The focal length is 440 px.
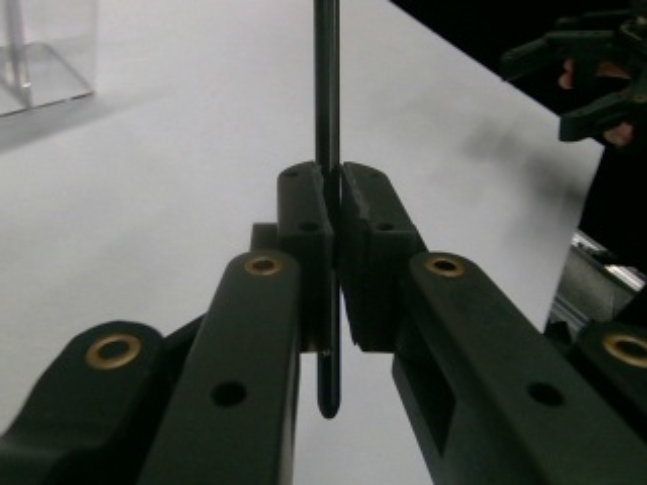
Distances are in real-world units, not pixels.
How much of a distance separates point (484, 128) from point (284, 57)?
0.215 m

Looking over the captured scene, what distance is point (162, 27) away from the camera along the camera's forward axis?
0.343 metres

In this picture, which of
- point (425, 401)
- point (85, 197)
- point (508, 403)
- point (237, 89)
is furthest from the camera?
point (237, 89)

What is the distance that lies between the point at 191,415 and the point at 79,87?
269 mm

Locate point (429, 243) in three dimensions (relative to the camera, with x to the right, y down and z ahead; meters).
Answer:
(0.072, 0.001, 0.302)

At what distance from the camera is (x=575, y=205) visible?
1.411ft

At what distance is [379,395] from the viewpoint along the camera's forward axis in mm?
215

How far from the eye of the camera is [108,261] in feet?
0.663

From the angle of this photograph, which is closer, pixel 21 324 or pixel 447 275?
pixel 447 275

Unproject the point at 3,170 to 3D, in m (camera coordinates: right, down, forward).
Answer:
(-0.160, -0.036, 0.210)

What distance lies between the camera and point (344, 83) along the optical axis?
0.396m

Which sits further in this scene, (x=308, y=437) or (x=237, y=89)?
(x=237, y=89)

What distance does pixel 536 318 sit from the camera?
299 millimetres

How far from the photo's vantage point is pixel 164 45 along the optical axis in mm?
329

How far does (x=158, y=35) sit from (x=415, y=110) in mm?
233

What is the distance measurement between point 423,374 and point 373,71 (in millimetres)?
403

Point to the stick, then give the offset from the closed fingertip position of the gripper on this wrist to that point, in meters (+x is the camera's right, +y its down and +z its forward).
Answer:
(326,81), offset (0.001, -0.032, -0.009)

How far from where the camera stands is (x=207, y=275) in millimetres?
219
